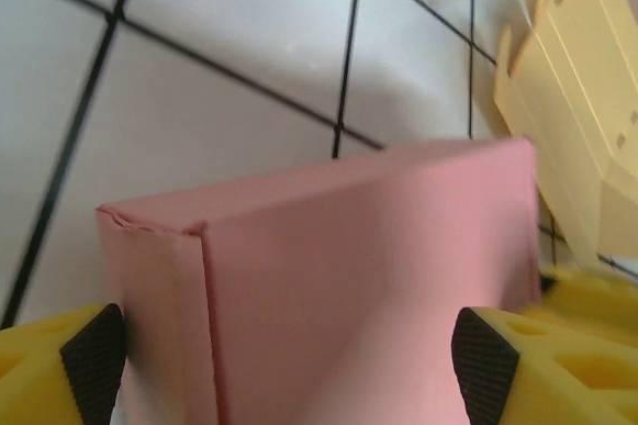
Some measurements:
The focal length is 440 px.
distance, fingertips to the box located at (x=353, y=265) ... 0.02 m.
